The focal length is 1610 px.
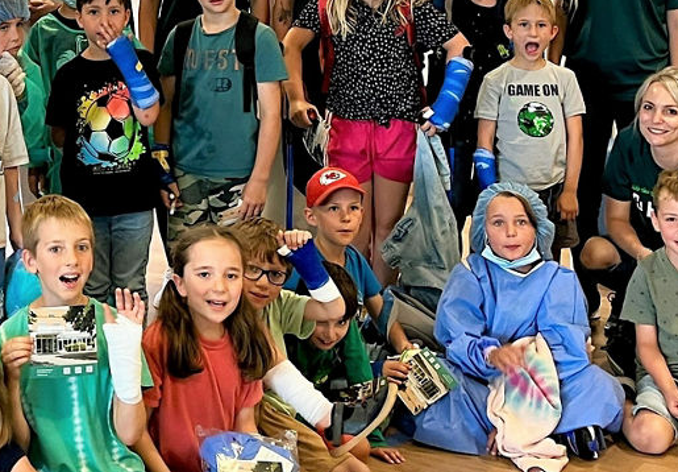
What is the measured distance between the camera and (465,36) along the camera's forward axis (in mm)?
4818

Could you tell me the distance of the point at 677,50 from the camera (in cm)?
512

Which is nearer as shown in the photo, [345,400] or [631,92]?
[345,400]

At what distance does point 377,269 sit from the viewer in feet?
15.5

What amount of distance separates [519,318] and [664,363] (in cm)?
43

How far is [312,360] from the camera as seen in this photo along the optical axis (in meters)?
3.95

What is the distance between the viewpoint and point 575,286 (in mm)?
4342

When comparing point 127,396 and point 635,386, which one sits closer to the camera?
point 127,396

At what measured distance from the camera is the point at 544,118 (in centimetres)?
474

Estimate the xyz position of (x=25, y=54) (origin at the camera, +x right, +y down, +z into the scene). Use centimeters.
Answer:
(-83, -48, 418)

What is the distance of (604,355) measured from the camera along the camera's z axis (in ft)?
16.9

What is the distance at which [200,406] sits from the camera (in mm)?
3479

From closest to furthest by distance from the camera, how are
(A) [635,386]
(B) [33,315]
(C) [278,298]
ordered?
(B) [33,315] → (C) [278,298] → (A) [635,386]

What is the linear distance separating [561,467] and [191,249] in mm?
1293

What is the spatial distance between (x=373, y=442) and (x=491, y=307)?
18.8 inches

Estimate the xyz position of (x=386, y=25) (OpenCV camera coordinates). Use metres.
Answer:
(0.13, -0.59, 4.52)

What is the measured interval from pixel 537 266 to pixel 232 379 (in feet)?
3.75

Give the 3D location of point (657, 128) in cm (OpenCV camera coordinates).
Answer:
(89, -30, 461)

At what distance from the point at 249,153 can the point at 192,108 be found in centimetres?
19

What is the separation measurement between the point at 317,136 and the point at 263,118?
0.36 metres

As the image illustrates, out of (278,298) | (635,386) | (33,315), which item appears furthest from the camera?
(635,386)

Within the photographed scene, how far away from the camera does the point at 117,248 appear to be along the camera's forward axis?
415 cm
